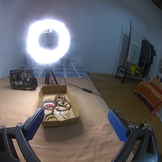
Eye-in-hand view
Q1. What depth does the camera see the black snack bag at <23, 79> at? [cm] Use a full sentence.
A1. The distance from the camera to the black snack bag at <23, 79> is 44.5 cm.

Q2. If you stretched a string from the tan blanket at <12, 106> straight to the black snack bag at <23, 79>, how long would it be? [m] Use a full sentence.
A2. The tan blanket at <12, 106> and the black snack bag at <23, 79> are 0.216 m apart.

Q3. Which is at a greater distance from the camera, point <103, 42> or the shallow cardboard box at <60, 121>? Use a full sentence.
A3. Between the shallow cardboard box at <60, 121> and point <103, 42>, the one that lies farther from the camera is point <103, 42>.

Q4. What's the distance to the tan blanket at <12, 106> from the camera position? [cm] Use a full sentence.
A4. Relative to the camera, the tan blanket at <12, 106> sits at a depth of 29.9 cm.

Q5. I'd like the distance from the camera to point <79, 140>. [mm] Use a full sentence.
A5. The estimated depth of point <79, 140> from the camera is 240 mm.

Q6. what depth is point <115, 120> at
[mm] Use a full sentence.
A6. In this image, the depth of point <115, 120> is roughly 82 mm.

